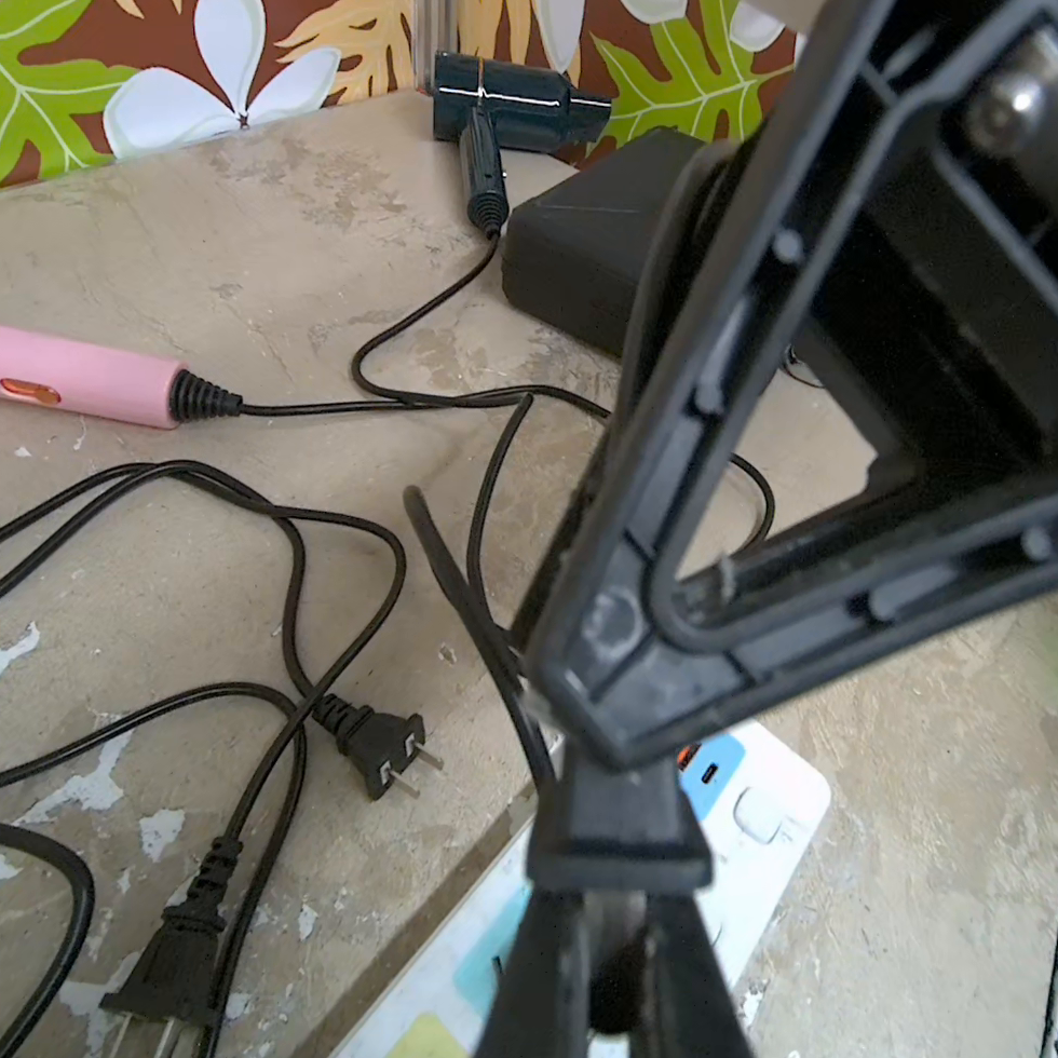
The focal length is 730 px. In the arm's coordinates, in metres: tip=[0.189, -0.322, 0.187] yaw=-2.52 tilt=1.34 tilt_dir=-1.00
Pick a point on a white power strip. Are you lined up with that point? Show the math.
White power strip: pixel (756, 792)
Where the gripper would land if it went straight down: (616, 865)
Error right in the picture ≈ 0.078 m
Error up in the picture ≈ 0.085 m
Picture right, in the arm's axes = (cos(yaw), sin(yaw)) = (cos(-2.52), sin(-2.52)) = (-0.813, -0.582)
Picture up, in the arm's axes = (-sin(yaw), cos(yaw)) = (0.582, -0.813)
Move = error right × picture right + error up × picture up = 0.078 × (-0.813, -0.582) + 0.085 × (0.582, -0.813) = (-0.014, -0.115) m
New position = tip + move = (0.189, -0.322) + (-0.014, -0.115) = (0.175, -0.437) m
Length of the move = √((-0.014)² + (-0.115)²) = 0.116 m
Lined up (within 0.02 m)? 0.116 ≥ 0.02, so no
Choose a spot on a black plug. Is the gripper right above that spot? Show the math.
Black plug: pixel (165, 990)
Where the gripper would land if it went straight down: (616, 865)
Error right in the picture ≈ -0.099 m
Error up in the picture ≈ 0.024 m (as if seen from straight overhead; perspective puts the point's pixel below the landing spot)
Picture right, in the arm's axes = (cos(yaw), sin(yaw)) = (cos(-2.52), sin(-2.52)) = (-0.813, -0.582)
Picture up, in the arm's axes = (-sin(yaw), cos(yaw)) = (0.582, -0.813)
Move = error right × picture right + error up × picture up = -0.099 × (-0.813, -0.582) + 0.024 × (0.582, -0.813) = (0.094, 0.038) m
New position = tip + move = (0.189, -0.322) + (0.094, 0.038) = (0.283, -0.284) m
Length of the move = √(0.094² + 0.038²) = 0.101 m
Lined up (within 0.02 m)? 0.101 ≥ 0.02, so no
